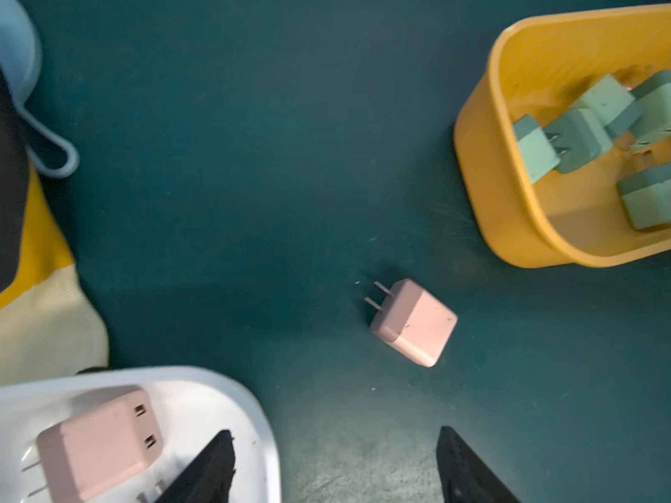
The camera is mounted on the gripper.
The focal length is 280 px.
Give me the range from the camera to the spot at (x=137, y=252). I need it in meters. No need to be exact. It's 0.19 m away.
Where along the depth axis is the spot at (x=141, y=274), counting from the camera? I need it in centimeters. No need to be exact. About 19 cm from the camera.
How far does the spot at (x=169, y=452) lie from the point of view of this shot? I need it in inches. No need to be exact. Somewhere near 7 in.
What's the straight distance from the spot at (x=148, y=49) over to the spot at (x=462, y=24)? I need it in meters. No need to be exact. Around 0.26 m, point to point.
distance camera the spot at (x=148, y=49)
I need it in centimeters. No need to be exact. I'd say 22 cm.
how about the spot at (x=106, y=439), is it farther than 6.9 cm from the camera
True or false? true
